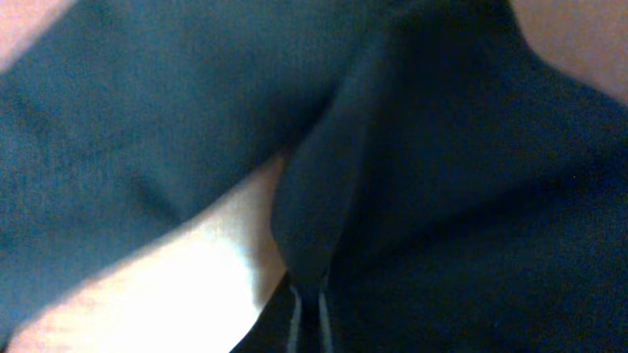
Q1. Say whether the spot at pixel 308,40 is located less than 6cm from the camera that shot this. Return a boolean.
A1. false

Q2. Estimate the camera's range to the spot at pixel 477,230.
A2. 10.2cm

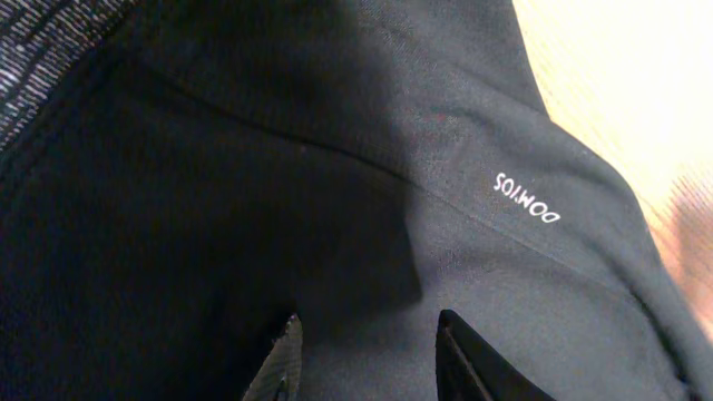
Q3. Say whether the spot at pixel 482,41 is located less than 7cm from the camera that shot this. Return a boolean.
A3. false

Q4. Estimate the camera's range to the spot at pixel 107,69.
A4. 8.1cm

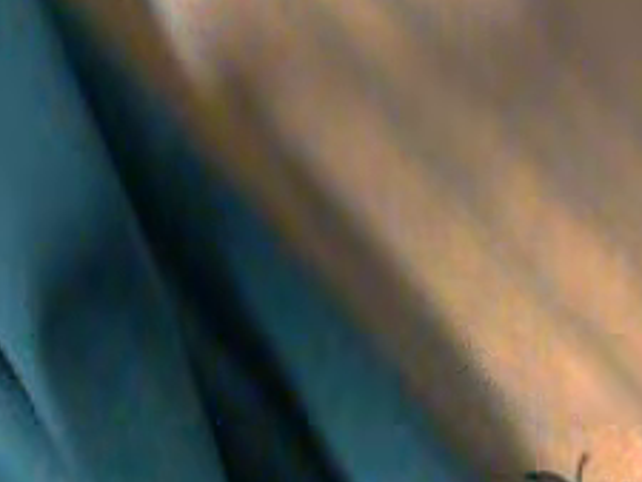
Q5. Say whether the spot at pixel 64,352 is located less than 20cm from the camera that shot this. Return a boolean.
A5. true

Q6. Estimate the camera's range to the spot at pixel 552,280.
A6. 17.1cm

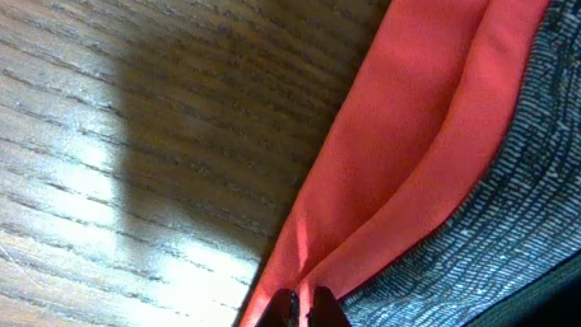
Q7. Say whether the spot at pixel 361,272 is located less than 14cm from the camera that shot this. Return a boolean.
A7. true

Q8. Estimate the camera's range to the spot at pixel 272,43.
A8. 8.5cm

